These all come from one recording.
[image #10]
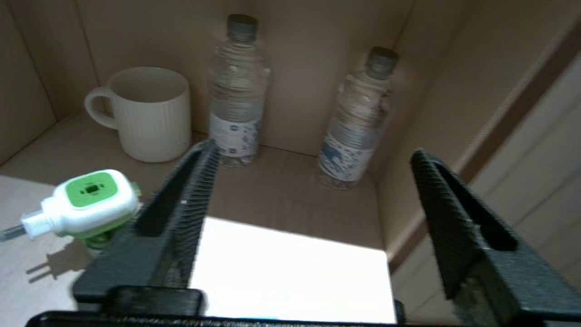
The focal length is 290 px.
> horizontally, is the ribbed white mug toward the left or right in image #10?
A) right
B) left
B
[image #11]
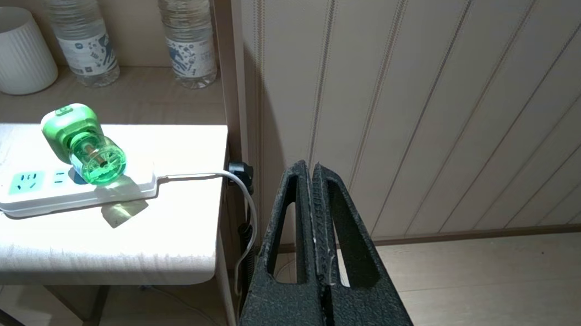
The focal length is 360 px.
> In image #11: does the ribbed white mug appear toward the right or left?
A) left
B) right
A
